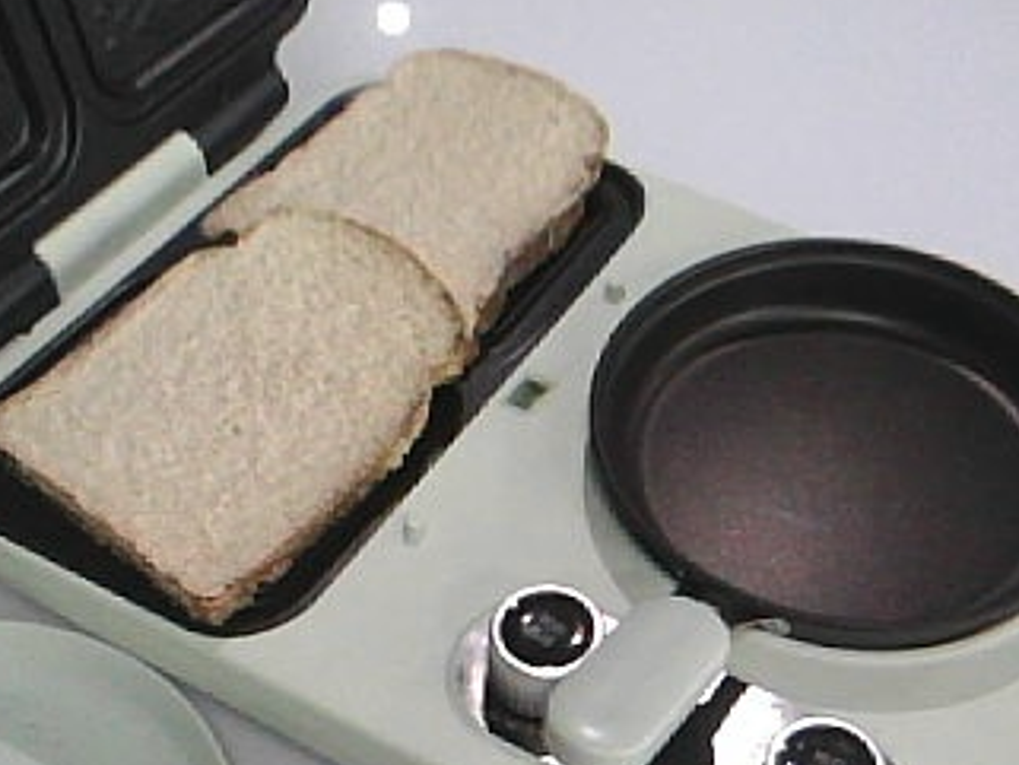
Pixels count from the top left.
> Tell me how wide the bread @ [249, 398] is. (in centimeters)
I'd say 13.6 cm.
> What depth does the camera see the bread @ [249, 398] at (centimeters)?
It's roughly 48.3 cm from the lens.
